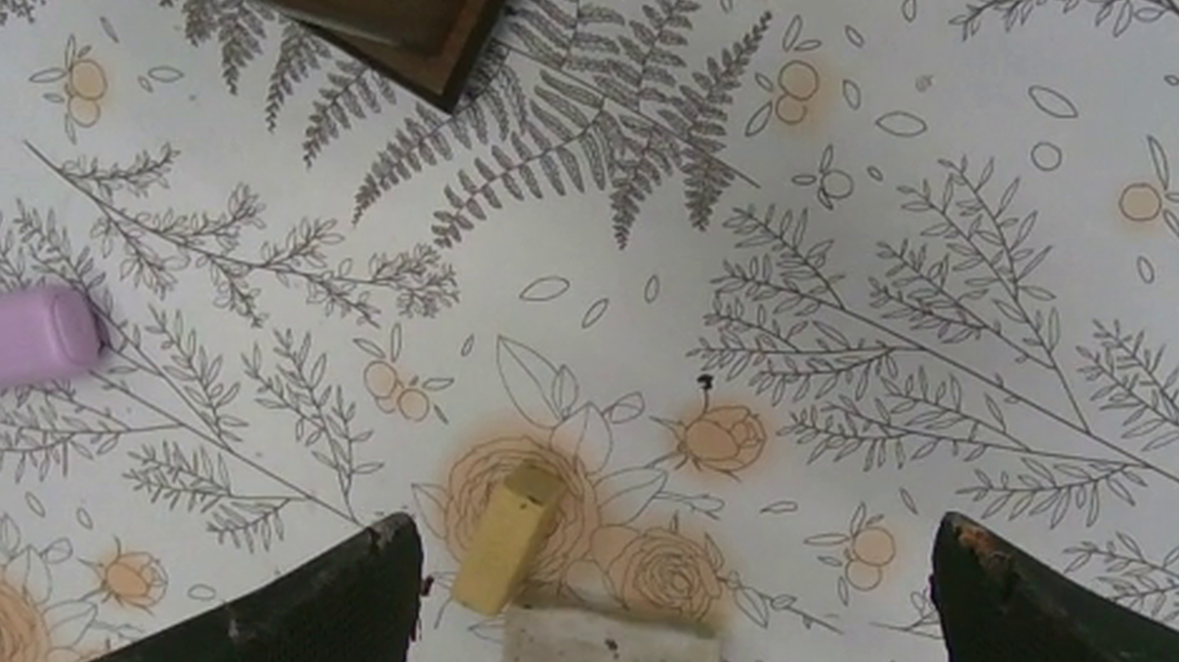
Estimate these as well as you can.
**How long is the tiny tan block at (500, 540) from one end to the other?**
3.8 cm

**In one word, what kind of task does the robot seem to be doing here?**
Grasping

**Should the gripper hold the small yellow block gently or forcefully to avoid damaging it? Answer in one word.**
Gently

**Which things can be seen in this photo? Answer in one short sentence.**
There is a yellow block, a whitish block, a purple object, a dark brown object and two dark gripper fingers on a floral-patterned surface.

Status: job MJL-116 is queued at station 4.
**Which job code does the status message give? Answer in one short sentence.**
The job code is MJL-116.

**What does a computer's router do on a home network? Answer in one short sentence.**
A router passes data between the devices on the home network and the internet.

**Does the tiny tan block at (500, 540) fit in 4 cm of space side to side? (yes/no)**
yes

